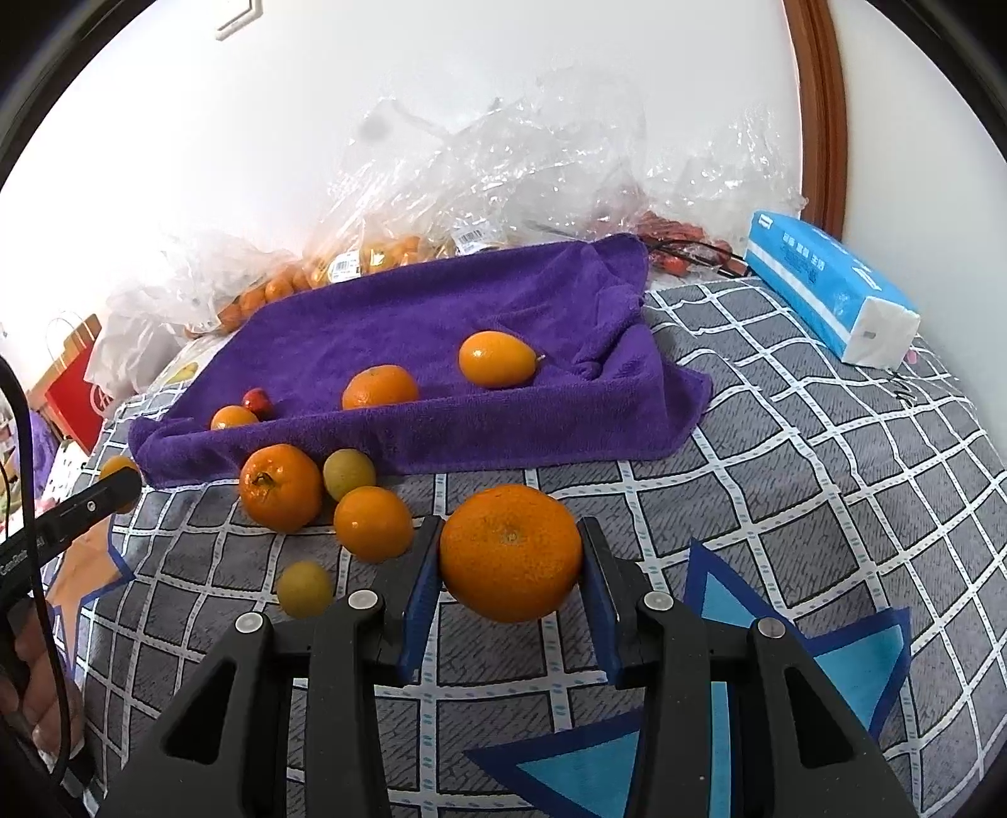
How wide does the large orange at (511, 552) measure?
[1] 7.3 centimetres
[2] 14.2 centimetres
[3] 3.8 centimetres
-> 3
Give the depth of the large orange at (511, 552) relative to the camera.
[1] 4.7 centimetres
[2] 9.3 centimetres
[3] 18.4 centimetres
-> 2
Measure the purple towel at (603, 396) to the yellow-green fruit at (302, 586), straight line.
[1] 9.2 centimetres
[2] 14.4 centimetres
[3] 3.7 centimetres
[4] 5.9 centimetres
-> 2
